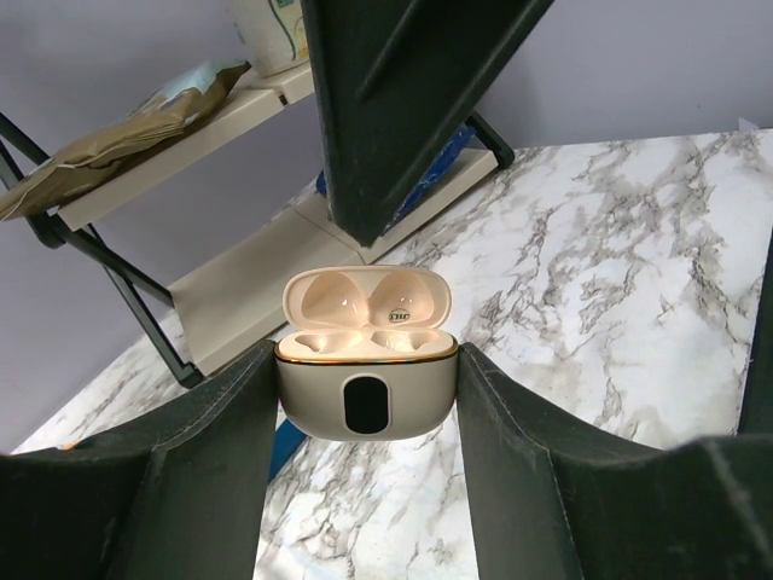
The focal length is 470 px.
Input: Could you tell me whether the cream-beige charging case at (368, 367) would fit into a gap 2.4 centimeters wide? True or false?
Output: False.
